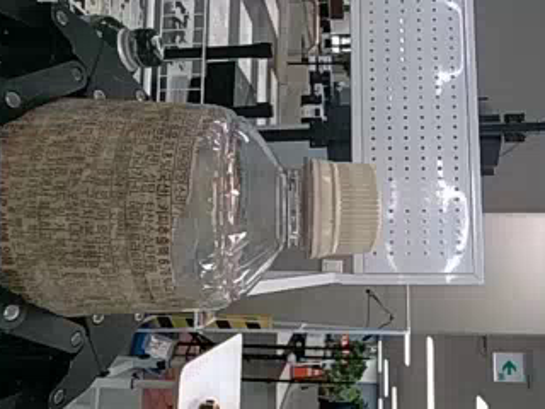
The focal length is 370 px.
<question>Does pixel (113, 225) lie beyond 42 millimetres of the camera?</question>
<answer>yep</answer>
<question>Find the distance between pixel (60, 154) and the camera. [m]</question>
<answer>0.088 metres from the camera.</answer>
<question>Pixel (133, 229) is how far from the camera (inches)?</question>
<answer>Estimated at 3.4 inches.</answer>
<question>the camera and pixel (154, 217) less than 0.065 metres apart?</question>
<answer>nope</answer>
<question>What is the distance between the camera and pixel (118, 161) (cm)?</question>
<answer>It's about 8.7 centimetres away.</answer>
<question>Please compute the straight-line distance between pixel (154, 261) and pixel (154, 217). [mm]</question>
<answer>That's roughly 14 millimetres.</answer>
